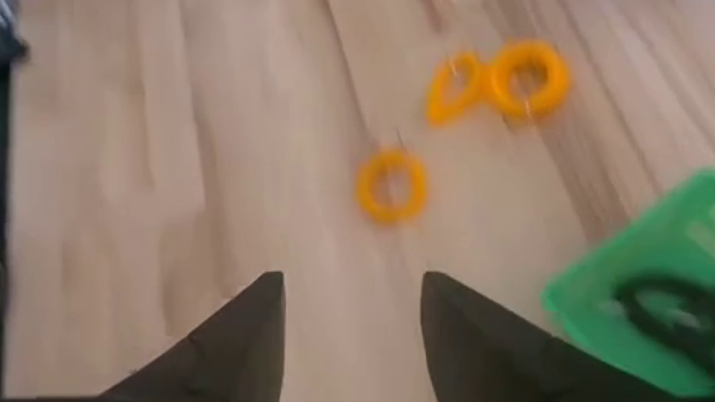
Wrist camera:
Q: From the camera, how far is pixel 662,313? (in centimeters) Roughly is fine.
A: 31 centimeters.
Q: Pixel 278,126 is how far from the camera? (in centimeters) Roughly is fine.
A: 41 centimeters.
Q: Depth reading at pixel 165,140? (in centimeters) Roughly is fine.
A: 43 centimeters.
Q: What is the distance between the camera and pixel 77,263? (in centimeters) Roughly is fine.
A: 40 centimeters.
